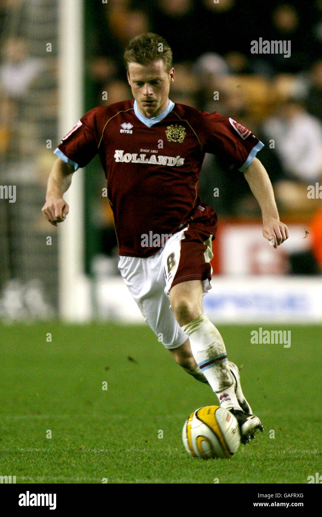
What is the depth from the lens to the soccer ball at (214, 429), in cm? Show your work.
Edge pixels: (182, 433), (240, 433)
Actual span across the view ≈ 29.8 cm
Span in the image = 240 - 182 = 58 px
Focal length ≈ 840 px
Depth = focal length · actual span / span in the image = 840 · 29.8 / 58 = 431.6 cm
